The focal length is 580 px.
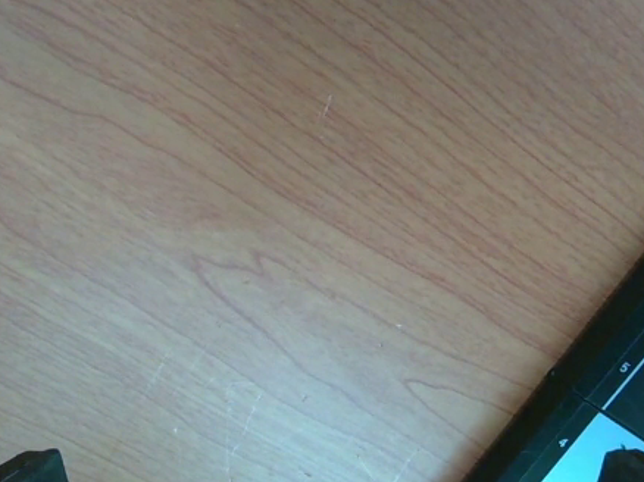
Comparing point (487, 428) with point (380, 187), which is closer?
point (380, 187)

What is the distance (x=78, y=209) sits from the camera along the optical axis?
0.580ft

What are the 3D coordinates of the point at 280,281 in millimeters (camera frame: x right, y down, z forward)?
(-14, 13, 188)

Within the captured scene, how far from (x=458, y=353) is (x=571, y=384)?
0.040 metres

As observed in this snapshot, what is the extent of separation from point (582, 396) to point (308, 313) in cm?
9.8

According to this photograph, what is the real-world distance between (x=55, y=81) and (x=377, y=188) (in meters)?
0.100

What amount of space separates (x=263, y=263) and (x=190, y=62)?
6.4cm

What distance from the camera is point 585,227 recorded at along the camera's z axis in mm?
194

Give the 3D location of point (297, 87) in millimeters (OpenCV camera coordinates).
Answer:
(-7, -46, 177)

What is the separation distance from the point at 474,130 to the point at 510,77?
1.9 cm

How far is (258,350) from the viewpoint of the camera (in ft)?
0.628

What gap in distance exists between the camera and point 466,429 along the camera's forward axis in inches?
8.08

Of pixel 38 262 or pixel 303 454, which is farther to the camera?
pixel 303 454

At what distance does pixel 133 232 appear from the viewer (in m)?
0.180

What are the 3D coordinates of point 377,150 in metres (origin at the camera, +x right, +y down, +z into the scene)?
(0.017, -0.028, 0.183)

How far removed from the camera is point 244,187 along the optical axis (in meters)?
0.181

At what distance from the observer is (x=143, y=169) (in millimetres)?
176

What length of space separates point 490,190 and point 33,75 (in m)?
0.143

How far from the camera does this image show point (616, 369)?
190 millimetres

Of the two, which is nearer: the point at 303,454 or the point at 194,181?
the point at 194,181

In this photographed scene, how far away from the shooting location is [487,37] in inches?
7.06
